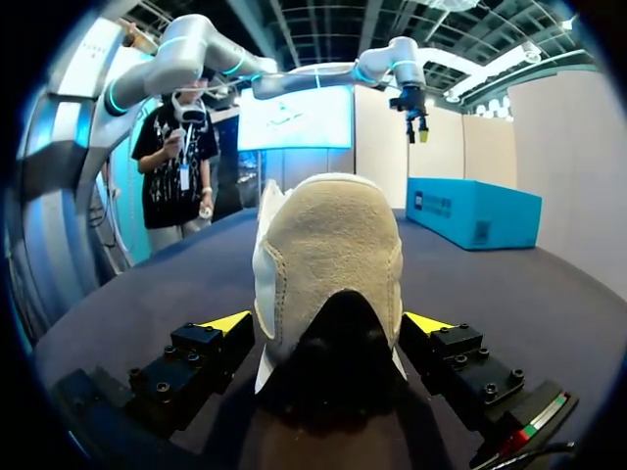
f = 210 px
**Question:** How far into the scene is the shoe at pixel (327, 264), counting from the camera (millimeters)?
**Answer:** 66 mm

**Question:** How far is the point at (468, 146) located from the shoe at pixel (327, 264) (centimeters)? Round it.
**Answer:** 278 cm

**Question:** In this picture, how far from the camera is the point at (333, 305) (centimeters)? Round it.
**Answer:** 6 cm

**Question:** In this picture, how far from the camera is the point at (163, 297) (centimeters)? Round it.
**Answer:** 19 cm

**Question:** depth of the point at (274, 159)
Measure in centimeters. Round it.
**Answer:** 213 cm

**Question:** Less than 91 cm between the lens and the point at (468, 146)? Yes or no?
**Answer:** No

